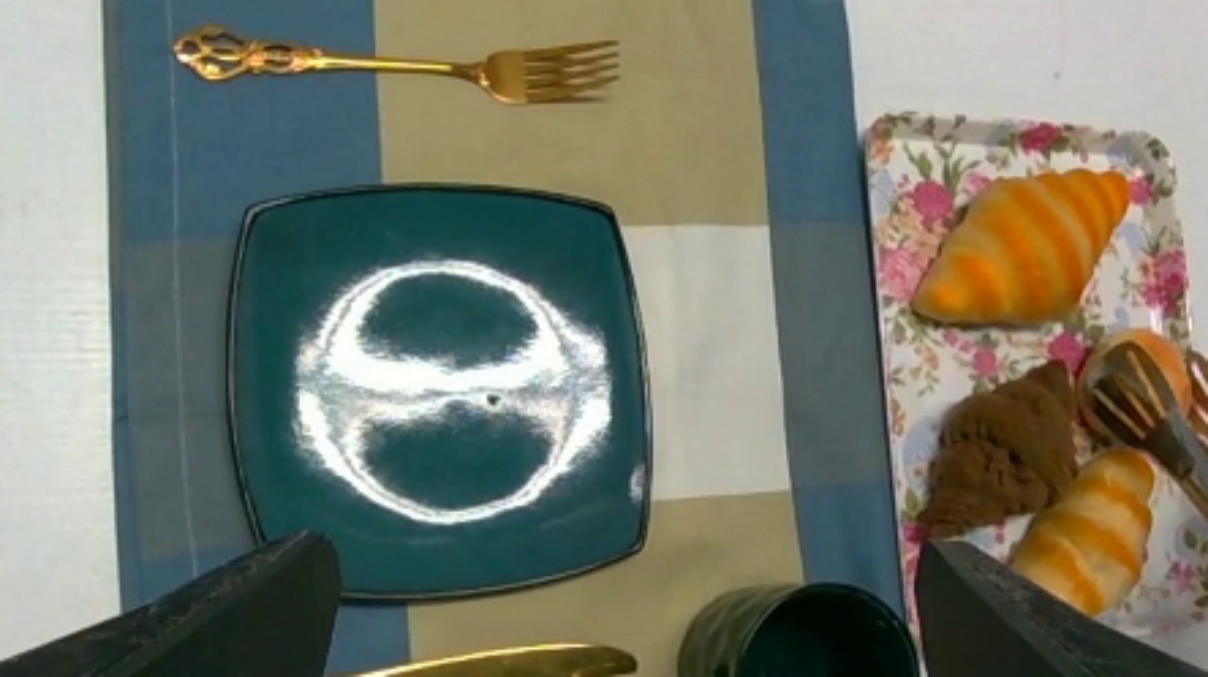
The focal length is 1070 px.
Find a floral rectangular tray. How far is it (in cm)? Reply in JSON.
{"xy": [931, 161], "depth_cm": 59.6}
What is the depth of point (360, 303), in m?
0.47
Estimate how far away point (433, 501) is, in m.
0.47
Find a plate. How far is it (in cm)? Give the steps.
Position in the image: (436, 343)
Opposite edges: (233, 402), (643, 377)
Size in pixels = √((643 - 233)² + (402 - 377)²) = 411 px
Actual size ≈ 18.3 cm
Depth = focal length × actual size / size in pixels = 1070 × 18.3 / 411 = 47.6 cm
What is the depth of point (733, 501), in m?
0.54
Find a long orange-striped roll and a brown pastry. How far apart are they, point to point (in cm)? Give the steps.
Long orange-striped roll: pixel (1016, 262), depth ≈ 56.3 cm
Brown pastry: pixel (1002, 460), depth ≈ 55.9 cm
Difference in the image plane ≈ 10.5 cm
Depth difference = 56.3 - 55.9 = 0.4 cm
Distance = √(difference in the image plane² + depth difference²) = √(10.5² + 0.4²) = 10.5 cm
